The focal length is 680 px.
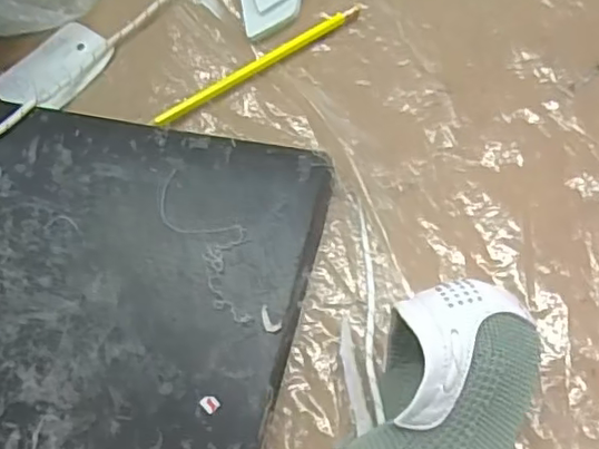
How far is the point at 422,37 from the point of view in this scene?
45.6 cm

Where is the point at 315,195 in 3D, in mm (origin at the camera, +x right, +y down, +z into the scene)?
(9, -17, 396)

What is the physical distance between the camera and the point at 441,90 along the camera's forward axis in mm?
440

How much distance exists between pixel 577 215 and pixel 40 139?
32.6 centimetres

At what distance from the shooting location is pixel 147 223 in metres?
0.388

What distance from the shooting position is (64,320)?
14.41 inches

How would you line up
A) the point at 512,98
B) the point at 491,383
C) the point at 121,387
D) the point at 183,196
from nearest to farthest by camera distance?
the point at 491,383 < the point at 121,387 < the point at 183,196 < the point at 512,98

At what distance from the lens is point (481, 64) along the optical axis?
1.472 feet

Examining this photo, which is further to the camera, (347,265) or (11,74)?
(11,74)

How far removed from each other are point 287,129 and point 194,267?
11.7 centimetres

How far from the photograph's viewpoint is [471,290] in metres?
0.325

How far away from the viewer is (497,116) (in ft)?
1.421

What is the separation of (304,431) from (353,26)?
0.272 m

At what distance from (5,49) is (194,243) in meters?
0.222

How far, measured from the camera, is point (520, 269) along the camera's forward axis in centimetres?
38.8

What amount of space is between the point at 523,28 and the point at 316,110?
154 millimetres

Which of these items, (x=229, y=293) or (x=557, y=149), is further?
(x=557, y=149)

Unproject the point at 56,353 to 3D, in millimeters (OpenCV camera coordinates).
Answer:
(-129, 68, 359)

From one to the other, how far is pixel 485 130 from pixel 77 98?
0.876 ft

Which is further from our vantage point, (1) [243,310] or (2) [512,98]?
(2) [512,98]

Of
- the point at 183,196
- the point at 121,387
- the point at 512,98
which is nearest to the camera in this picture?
the point at 121,387

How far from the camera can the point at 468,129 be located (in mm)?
429

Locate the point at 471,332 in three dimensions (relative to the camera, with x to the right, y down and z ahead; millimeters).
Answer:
(78, 49, 306)
